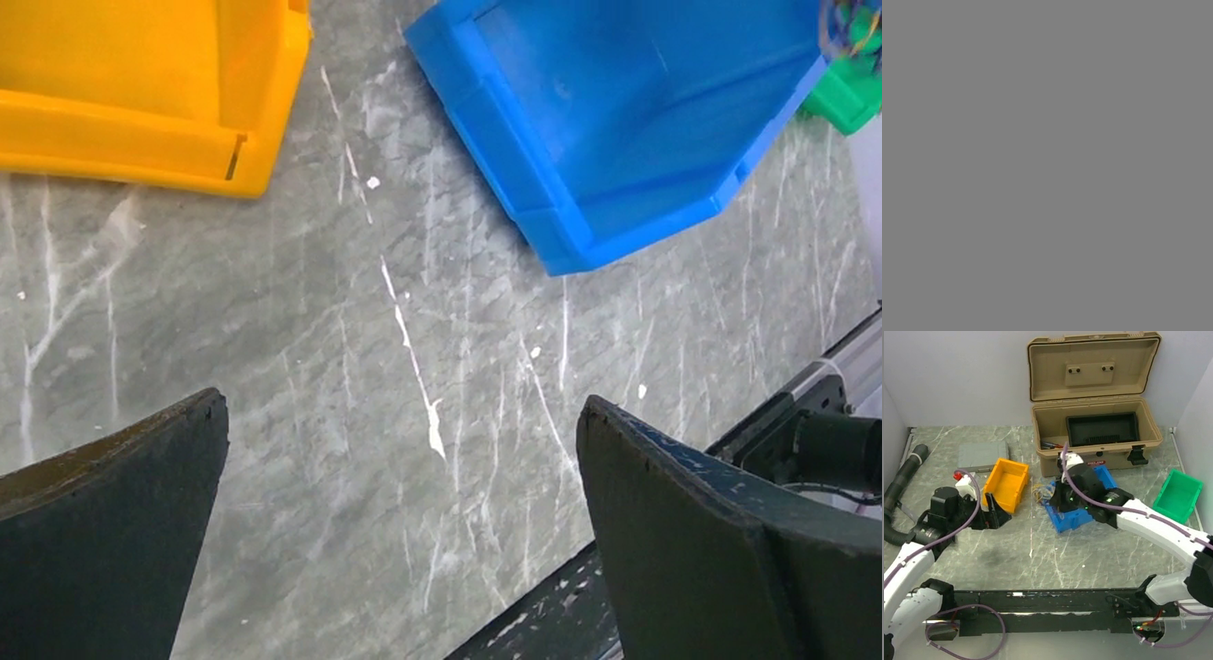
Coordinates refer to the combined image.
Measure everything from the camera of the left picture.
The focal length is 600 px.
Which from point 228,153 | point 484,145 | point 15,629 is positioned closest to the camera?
point 15,629

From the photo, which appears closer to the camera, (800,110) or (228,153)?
(228,153)

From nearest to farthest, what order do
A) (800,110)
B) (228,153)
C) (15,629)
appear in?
(15,629), (228,153), (800,110)

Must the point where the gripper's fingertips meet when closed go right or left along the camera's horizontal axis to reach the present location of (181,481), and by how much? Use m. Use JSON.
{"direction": "left", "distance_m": 0.042}

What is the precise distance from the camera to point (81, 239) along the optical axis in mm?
231

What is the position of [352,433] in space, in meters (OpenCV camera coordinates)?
(-0.044, 0.051, 0.296)

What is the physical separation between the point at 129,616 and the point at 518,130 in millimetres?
262

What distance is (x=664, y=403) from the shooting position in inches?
17.36

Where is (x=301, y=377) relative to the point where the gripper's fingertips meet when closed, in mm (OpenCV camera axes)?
(-56, 4, 133)

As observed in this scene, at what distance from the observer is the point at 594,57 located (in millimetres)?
408

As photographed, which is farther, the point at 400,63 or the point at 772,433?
the point at 772,433

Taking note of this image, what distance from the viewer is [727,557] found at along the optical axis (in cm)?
7.5

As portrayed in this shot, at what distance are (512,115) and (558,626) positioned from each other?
0.995 feet

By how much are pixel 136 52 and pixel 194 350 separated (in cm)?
12.7

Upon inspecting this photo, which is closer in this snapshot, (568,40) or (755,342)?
(568,40)

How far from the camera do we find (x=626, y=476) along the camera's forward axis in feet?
0.367

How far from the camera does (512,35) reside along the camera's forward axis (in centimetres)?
36.6

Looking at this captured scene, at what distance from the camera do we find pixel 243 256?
0.268 metres

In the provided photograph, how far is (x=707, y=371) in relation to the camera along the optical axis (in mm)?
473

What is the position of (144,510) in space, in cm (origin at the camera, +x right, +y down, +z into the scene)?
(-5.2, 3.2, 10.2)

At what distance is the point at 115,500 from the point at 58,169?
0.161m

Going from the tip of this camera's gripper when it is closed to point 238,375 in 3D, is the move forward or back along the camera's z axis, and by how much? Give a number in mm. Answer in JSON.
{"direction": "forward", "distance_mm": 116}

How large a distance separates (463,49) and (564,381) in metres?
0.206

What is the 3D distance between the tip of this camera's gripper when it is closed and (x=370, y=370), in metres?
0.156

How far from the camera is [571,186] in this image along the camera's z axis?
0.381 m

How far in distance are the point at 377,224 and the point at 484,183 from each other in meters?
0.078

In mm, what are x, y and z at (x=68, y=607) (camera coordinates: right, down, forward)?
(-52, 39, 81)
